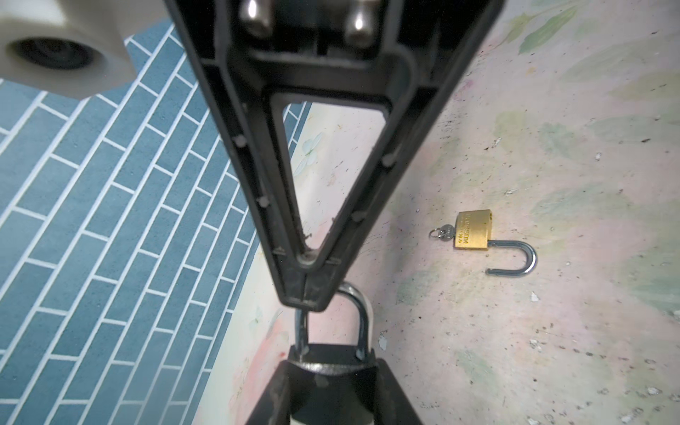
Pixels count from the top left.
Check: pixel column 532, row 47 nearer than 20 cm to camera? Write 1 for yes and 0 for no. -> 0
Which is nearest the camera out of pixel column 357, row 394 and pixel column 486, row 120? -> pixel column 357, row 394
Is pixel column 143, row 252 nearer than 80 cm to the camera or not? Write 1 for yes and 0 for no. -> 1
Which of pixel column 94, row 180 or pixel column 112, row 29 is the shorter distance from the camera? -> pixel column 112, row 29
